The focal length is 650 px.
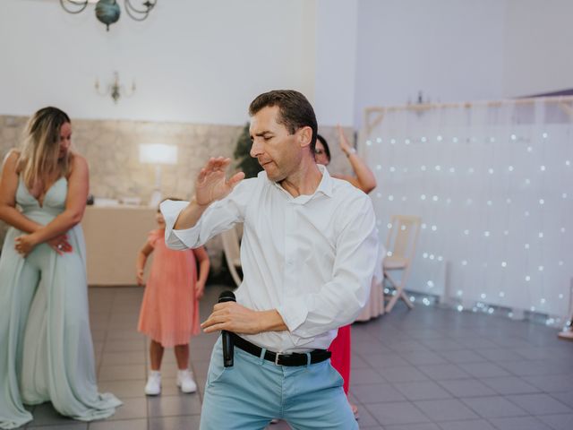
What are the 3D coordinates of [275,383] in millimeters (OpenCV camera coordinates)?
(-34, 517, 1979)

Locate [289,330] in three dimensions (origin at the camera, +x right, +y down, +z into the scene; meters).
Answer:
(0.01, 0.33, 1.84)

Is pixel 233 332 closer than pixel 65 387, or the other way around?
pixel 233 332

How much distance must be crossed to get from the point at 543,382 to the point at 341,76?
4.86m

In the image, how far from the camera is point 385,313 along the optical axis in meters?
6.89

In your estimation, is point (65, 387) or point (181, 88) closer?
point (65, 387)

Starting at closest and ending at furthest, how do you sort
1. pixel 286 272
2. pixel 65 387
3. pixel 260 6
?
pixel 286 272, pixel 65 387, pixel 260 6

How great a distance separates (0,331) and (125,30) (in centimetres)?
545

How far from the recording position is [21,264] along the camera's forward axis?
365cm

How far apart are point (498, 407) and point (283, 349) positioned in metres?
2.81

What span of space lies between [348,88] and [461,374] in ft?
15.0

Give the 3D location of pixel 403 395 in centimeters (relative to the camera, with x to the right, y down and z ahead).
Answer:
(80, 123, 439)

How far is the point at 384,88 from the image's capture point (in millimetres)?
9141

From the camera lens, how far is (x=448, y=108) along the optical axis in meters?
7.23

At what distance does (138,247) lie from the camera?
307 inches

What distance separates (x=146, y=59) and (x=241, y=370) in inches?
273

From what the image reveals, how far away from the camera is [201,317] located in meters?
6.37

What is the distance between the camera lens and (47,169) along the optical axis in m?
3.60

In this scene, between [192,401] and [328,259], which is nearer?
[328,259]

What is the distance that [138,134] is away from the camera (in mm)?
8289

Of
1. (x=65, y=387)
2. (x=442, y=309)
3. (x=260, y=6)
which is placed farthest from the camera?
(x=260, y=6)

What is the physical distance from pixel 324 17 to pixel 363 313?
3986 mm

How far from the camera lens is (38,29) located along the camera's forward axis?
791 cm
